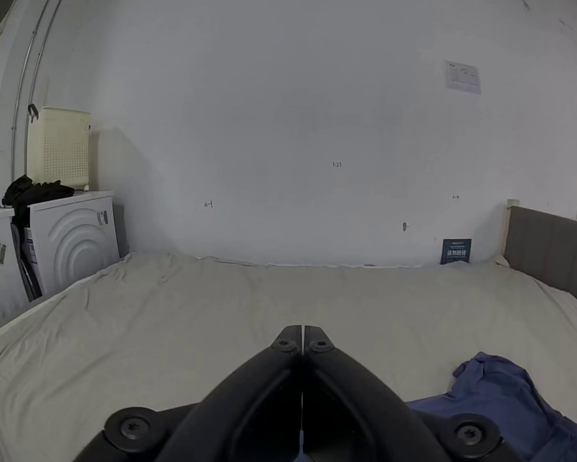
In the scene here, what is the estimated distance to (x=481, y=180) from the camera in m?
0.982

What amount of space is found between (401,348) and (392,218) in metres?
0.720

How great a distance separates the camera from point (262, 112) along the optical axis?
1.079 meters

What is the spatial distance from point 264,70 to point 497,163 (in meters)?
1.300

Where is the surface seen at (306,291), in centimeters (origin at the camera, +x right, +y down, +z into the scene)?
(6.3, 21.3, 84.4)

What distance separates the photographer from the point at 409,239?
110.7cm

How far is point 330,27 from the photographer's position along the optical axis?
92.6 cm

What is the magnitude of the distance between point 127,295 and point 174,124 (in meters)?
0.899

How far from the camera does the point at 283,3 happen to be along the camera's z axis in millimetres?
917

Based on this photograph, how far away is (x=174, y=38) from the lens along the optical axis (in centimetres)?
103.5

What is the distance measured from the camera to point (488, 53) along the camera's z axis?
0.799m

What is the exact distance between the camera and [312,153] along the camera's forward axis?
109.0cm

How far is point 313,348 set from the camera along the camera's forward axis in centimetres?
8.9

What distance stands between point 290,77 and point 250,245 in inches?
33.54

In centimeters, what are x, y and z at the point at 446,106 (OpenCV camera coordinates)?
(76.8, -60.8, 93.6)

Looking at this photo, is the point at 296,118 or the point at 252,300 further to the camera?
the point at 296,118

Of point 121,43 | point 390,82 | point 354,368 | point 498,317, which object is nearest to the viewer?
point 354,368

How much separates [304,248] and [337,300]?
0.445 meters

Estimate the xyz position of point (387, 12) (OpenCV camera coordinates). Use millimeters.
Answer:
(487, -1120, 855)

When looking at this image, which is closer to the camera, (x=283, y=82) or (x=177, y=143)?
(x=283, y=82)

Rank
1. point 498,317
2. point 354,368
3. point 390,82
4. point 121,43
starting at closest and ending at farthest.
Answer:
1. point 354,368
2. point 498,317
3. point 390,82
4. point 121,43

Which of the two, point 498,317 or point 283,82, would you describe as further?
point 283,82

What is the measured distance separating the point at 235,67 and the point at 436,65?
1024 millimetres
